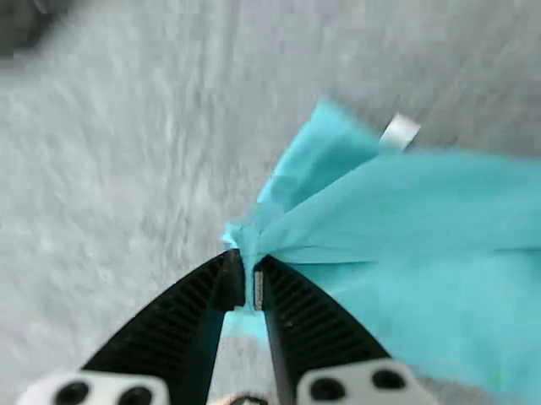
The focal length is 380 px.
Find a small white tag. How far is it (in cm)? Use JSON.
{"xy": [399, 132], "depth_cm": 18.3}
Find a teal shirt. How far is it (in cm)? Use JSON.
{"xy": [406, 228], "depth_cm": 16.2}
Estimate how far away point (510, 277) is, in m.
0.169
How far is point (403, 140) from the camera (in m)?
0.181
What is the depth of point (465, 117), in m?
0.185
